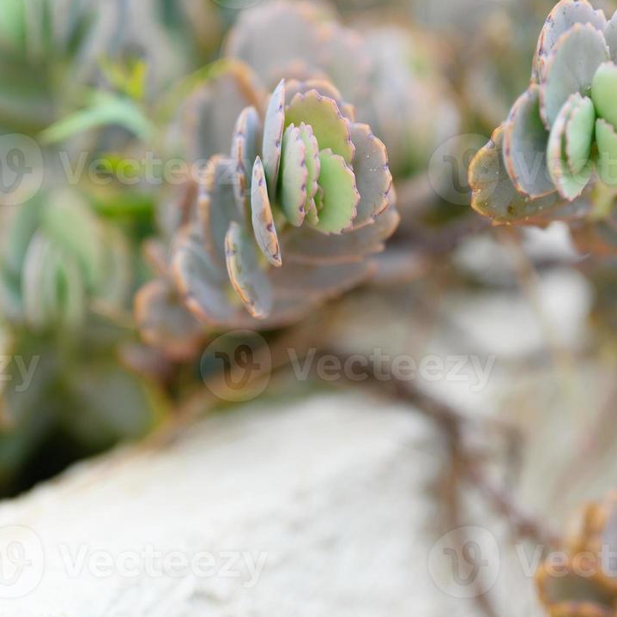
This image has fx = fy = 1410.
In this image, the depth of the kalanchoe plant @ (274, 216) is roughly 33 centimetres.
